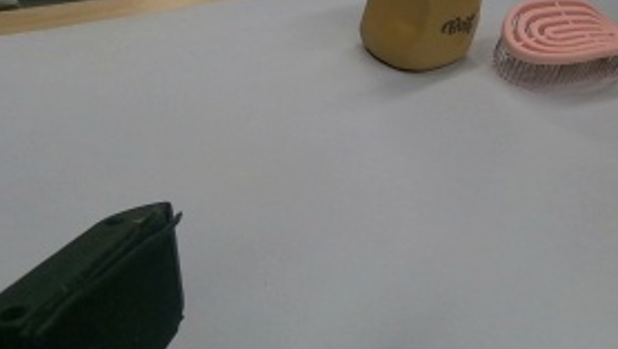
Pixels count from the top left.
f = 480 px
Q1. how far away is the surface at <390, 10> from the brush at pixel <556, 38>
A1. Roughly 12.4 centimeters.

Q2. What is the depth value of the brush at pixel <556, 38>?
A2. Close to 32.8 centimeters.

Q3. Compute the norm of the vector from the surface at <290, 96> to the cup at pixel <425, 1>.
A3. It comes to 10.5 centimeters.

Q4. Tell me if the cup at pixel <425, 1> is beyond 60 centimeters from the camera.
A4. nope

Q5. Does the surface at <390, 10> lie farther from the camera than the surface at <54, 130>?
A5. yep

